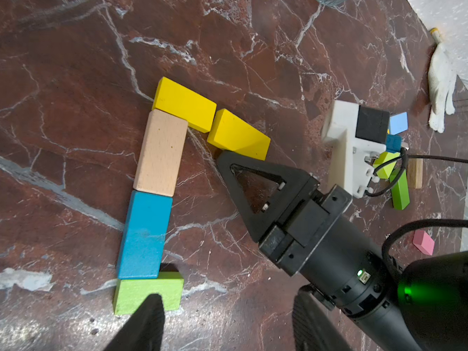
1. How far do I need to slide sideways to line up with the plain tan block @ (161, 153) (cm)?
Left by 5.2 centimeters
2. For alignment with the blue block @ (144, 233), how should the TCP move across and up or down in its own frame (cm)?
Left by 6.3 centimeters; down by 3.0 centimeters
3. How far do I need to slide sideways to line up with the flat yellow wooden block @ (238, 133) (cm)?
Right by 0.9 centimeters
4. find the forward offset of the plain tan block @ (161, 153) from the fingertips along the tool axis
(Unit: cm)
10.7 centimeters
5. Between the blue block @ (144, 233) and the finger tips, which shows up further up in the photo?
The blue block @ (144, 233)
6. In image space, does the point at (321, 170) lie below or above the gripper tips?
Above
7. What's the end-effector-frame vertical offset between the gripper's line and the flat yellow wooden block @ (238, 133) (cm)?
Up by 2.0 centimeters
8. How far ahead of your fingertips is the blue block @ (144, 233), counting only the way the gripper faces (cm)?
7.6 centimeters
